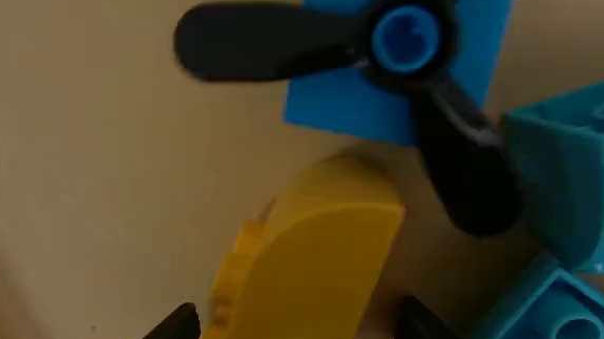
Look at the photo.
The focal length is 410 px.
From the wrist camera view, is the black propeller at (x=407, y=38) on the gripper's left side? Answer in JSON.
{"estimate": false}
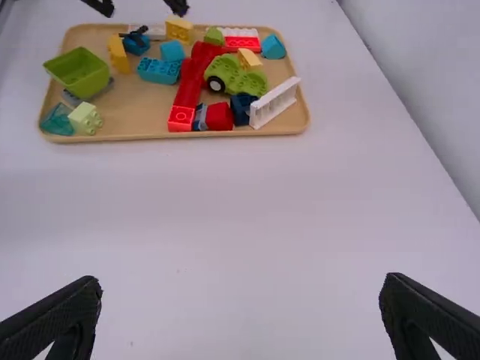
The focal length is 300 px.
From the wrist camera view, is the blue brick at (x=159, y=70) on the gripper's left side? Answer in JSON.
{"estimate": true}
